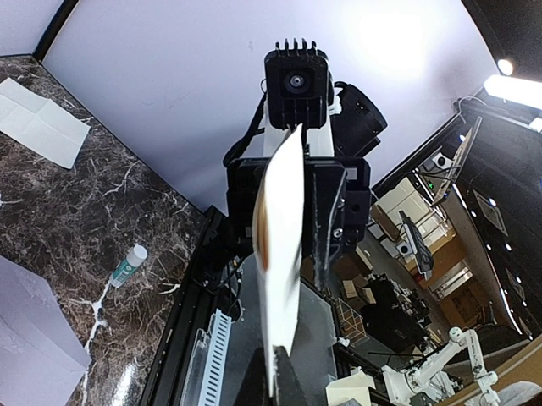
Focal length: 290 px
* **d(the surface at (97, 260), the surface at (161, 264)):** 134mm
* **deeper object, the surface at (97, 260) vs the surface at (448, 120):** the surface at (448, 120)
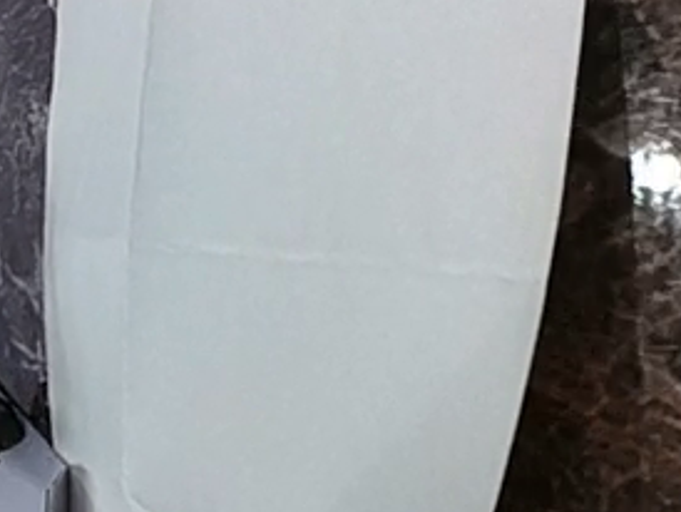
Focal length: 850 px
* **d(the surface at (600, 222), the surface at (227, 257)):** 83mm
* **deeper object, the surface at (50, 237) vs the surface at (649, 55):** the surface at (50, 237)
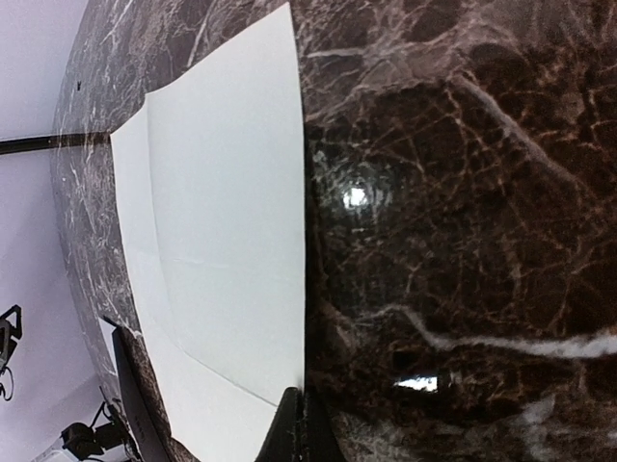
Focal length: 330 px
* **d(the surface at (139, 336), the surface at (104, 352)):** 296mm
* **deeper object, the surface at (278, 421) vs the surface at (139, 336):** the surface at (139, 336)
